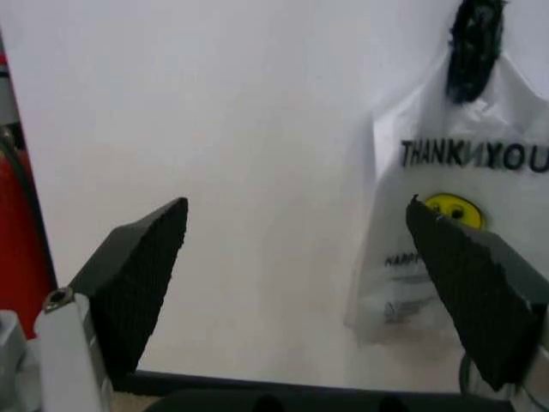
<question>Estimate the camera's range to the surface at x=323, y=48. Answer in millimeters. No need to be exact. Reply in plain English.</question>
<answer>448 mm or so.</answer>
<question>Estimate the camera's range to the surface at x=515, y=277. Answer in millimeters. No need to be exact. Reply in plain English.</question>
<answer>77 mm or so.</answer>
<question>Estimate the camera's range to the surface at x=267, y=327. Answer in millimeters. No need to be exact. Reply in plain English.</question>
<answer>582 mm or so.</answer>
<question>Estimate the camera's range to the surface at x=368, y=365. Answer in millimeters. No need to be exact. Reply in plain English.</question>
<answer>580 mm or so.</answer>
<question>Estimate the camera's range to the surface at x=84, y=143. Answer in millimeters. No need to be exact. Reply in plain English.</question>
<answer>519 mm or so.</answer>
